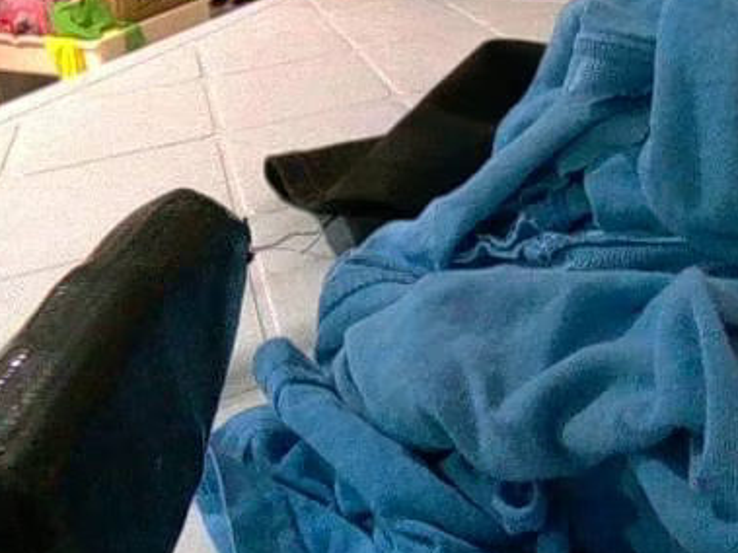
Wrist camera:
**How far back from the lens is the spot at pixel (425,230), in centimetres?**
22.2 cm

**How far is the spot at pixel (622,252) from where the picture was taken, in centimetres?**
18.0 cm

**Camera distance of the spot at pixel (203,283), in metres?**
0.087 m

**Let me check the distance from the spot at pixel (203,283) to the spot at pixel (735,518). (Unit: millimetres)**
84 mm

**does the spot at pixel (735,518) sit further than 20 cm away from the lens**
no

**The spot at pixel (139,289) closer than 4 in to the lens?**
yes

